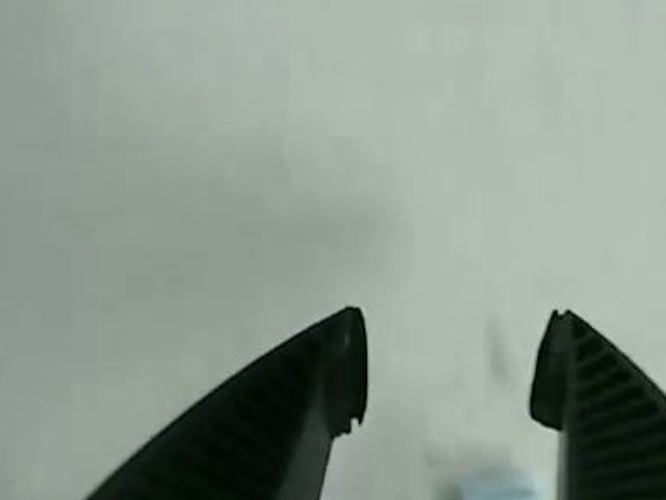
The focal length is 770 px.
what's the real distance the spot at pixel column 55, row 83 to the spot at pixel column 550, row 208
Somewhere around 5.1 inches.
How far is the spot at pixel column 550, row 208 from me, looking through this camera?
Somewhere near 7.4 inches.
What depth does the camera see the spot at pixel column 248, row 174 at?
Roughly 7.9 inches.
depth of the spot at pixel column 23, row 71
Looks like 8.3 inches.
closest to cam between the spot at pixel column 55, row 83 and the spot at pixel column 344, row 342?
The spot at pixel column 344, row 342 sits closer.
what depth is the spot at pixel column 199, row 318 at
Close to 7.9 inches.
